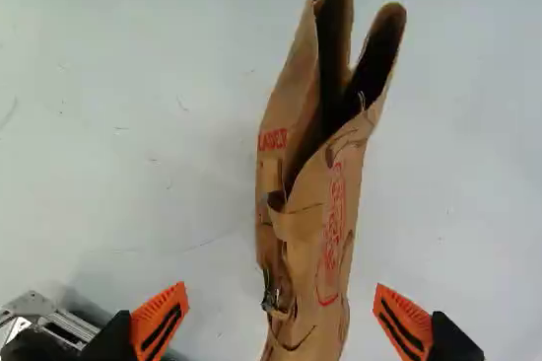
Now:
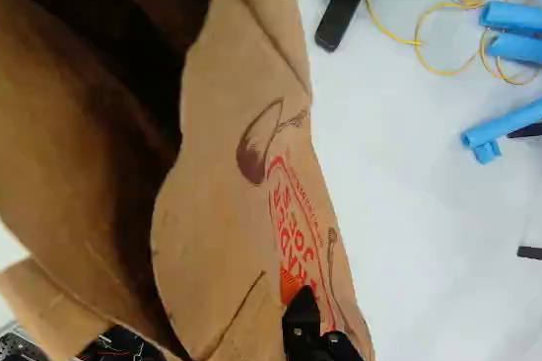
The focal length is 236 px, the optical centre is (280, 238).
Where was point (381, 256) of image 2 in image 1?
[458, 282]
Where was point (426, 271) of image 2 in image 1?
[515, 304]
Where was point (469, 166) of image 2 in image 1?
out of view
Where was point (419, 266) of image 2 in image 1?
[507, 298]
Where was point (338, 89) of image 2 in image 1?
[432, 5]
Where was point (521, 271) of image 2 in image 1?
out of view
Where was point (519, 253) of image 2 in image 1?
out of view
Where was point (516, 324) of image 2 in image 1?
out of view
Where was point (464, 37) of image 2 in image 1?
out of view
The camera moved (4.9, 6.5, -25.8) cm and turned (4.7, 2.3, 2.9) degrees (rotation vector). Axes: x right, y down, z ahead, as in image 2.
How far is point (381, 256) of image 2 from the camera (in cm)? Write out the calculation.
Same point in image 1: (458, 282)
Lens distortion: small
With the camera's turn undone = (458, 282) rotated by (-4.7, -2.3, -2.9) degrees = (449, 292)
Parallax in x = 449 - 381 = 68 px
Pixels from centre = 449 - 280 = 169 px
Depth = (focal length × move right - pixels from centre × move ahead) / parallax = (236 × 4.9 - 169 × (-25.8)) / 68 = (1156.4 - (-4360.2)) / 68 = 5516.6 / 68 = 81.1 cm
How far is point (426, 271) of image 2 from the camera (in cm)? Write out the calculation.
Same point in image 1: (515, 304)
Lens distortion: too large to triangulate
Depth ≈ 84.1 cm
